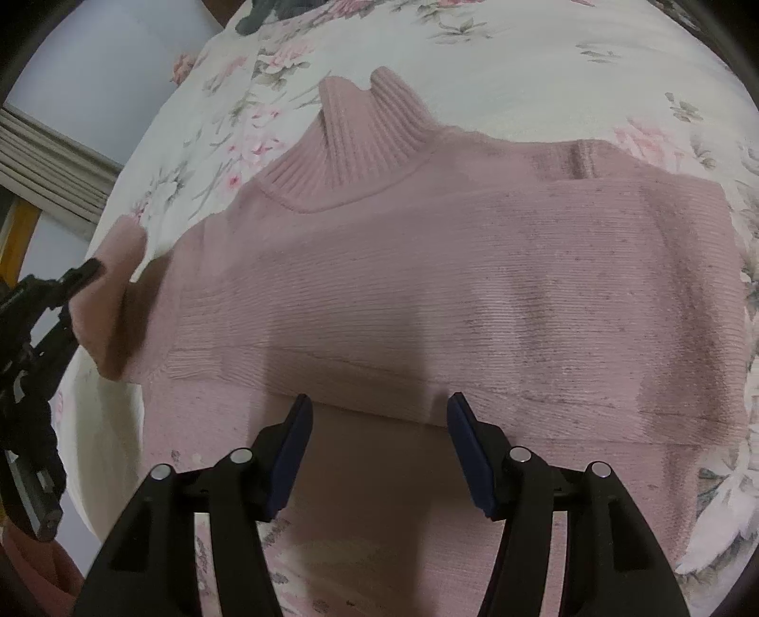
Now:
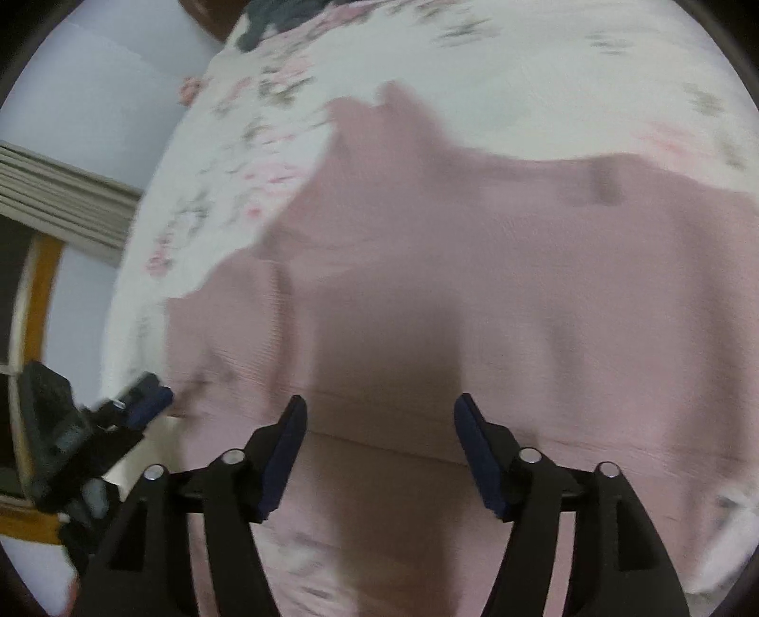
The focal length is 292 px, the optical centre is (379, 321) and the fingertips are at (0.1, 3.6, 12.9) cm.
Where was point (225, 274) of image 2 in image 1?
[197, 237]
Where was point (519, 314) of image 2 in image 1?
[489, 278]
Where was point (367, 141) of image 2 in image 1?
[351, 117]
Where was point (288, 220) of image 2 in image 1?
[266, 189]
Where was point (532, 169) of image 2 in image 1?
[509, 149]
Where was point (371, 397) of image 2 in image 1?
[332, 353]
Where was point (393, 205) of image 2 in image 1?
[369, 174]
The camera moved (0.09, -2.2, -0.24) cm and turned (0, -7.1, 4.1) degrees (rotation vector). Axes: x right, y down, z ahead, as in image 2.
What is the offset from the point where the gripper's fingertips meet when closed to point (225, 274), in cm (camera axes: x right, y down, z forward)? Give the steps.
Same point in image 1: (197, 237)
Lens distortion: too large to triangulate
Estimated depth ~ 27.1 cm
Right of the camera ~ -16.1 cm
Down from the camera ~ -4.9 cm
Offset = (right, down, depth) - fingertips = (-16.1, -4.9, 27.1) - (0.1, 3.6, 12.9) = (-16.2, -8.5, 14.2) cm
Would the fingertips close on that exact spot? no
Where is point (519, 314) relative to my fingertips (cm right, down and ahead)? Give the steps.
Same point in image 1: (489, 278)
Lens distortion: small
Without the rotation = (489, 278) rotated by (0, 7.1, -4.1) degrees = (529, 266)
Parallax in y = 266 - 314 = -48 px
Pixels from centre = 266 - 321 = -55 px
Depth = (focal length * move down - pixels from centre * move ahead) / parallax = (292 * (-2.2) - (-55) * (-0.24)) / (-48) = (-642.4 - 13.2) / (-48) = -655.6 / (-48) = 13.7 cm
Right of the camera ~ 7.2 cm
Down from the camera ~ -0.4 cm
Offset = (right, down, depth) - fingertips = (7.2, -0.4, 13.7) - (0.1, 3.6, 12.9) = (7.1, -4.0, 0.8) cm
Would the fingertips close on that exact spot? no
